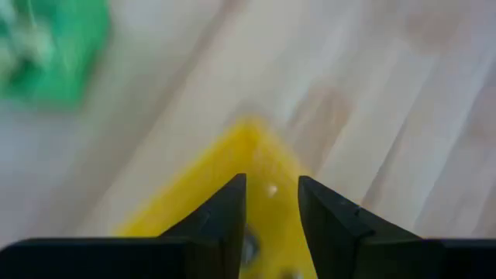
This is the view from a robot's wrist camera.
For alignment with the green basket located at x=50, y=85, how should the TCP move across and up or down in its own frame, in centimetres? 15.3 centimetres left and 3.3 centimetres up
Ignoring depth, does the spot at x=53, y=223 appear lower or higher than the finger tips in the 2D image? Lower
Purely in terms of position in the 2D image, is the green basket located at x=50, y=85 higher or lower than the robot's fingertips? Higher
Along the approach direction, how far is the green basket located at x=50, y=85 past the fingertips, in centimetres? Approx. 8.4 centimetres
